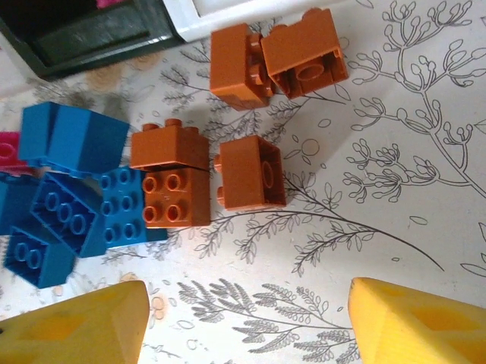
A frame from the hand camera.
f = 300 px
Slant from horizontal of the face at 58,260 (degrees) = 89
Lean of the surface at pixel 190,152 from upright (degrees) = 0
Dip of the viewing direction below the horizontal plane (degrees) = 64
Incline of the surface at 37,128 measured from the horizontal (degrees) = 1
